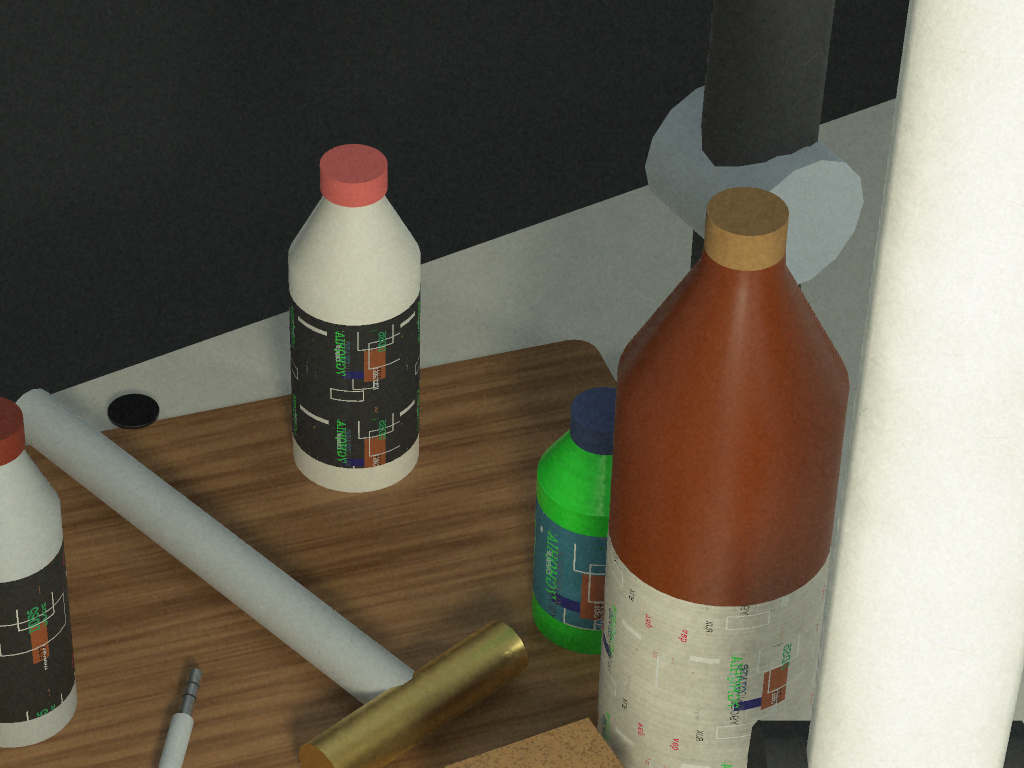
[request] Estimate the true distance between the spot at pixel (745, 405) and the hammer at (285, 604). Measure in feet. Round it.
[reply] 1 ft
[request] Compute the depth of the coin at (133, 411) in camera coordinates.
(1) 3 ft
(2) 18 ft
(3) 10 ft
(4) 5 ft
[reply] (4)
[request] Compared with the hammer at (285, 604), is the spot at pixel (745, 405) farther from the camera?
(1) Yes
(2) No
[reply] (2)
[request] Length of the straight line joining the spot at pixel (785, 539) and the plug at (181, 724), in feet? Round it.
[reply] 1 ft
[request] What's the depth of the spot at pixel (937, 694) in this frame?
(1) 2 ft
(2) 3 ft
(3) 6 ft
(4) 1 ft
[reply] (2)
